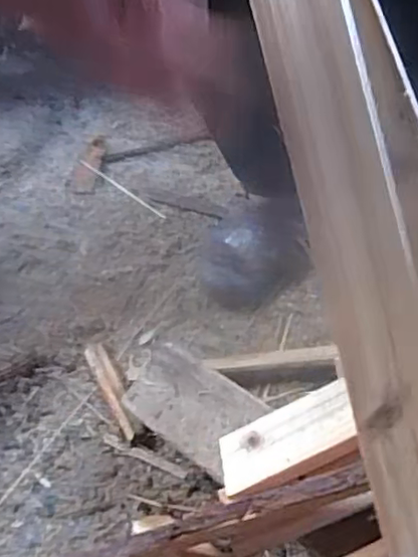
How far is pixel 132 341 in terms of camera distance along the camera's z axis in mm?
675

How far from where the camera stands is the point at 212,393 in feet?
1.753

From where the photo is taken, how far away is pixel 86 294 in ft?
2.423

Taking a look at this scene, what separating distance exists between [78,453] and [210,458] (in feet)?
0.525

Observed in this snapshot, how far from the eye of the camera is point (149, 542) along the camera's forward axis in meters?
0.446

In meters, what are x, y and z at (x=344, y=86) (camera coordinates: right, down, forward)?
(0.073, -0.102, 0.322)

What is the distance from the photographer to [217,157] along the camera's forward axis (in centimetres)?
85.1

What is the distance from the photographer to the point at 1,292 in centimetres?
77.3

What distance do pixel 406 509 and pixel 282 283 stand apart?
1.226ft

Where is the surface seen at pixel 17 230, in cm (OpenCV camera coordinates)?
(-23.6, -6.0, 83.8)

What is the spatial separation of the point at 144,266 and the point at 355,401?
17.71 inches

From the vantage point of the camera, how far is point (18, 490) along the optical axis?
0.593m

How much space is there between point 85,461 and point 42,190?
1.384 ft

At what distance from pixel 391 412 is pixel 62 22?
0.259 metres

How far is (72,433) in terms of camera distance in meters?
0.621

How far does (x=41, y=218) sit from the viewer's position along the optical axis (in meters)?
0.842

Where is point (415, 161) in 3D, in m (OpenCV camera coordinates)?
(0.113, -0.064, 0.322)
